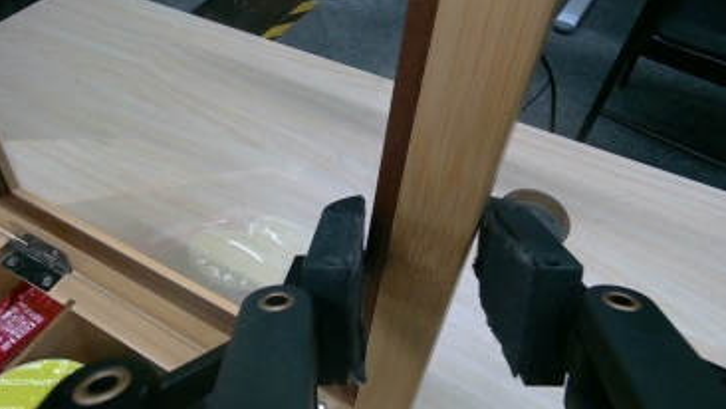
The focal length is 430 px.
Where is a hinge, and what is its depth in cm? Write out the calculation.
Pixel: (32, 259)
Edges: (25, 279), (45, 245)
Size in the image = √((45 - 25)² + (279 - 245)²) = 39 px
Real size ≈ 1.7 cm
Depth = focal length · real size / size in the image = 430 · 1.7 / 39 = 18.7 cm
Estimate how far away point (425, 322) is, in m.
0.09
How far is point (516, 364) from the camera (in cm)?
7.7
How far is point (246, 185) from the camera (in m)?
0.31
